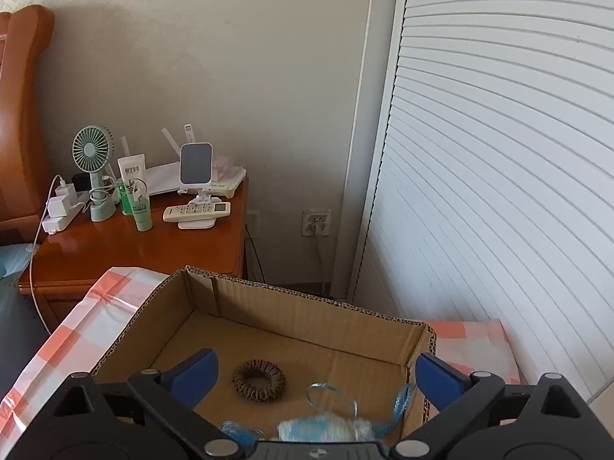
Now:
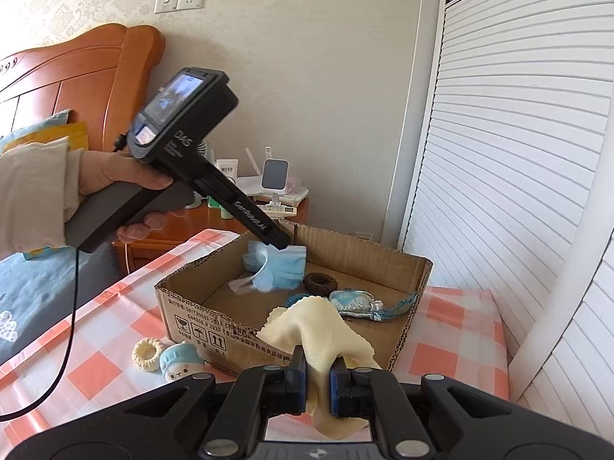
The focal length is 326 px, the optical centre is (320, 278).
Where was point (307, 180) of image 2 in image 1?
[242, 156]
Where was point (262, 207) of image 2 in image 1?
[185, 210]
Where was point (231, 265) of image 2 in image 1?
[127, 369]
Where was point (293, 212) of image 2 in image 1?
[225, 210]
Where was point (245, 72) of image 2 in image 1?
[151, 34]
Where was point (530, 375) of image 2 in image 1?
out of view
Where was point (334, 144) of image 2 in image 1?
[272, 108]
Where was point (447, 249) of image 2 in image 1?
[431, 244]
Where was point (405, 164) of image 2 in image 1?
[365, 124]
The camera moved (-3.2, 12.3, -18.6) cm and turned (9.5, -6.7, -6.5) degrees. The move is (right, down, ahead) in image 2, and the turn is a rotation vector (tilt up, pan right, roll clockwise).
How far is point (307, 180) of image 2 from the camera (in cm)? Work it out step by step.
Same point in image 1: (242, 156)
Lens distortion: too large to triangulate
Depth by eye ≈ 103.5 cm
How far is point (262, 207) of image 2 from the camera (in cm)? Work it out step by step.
Same point in image 1: (185, 210)
Lens distortion: too large to triangulate
Depth by eye ≈ 81.1 cm
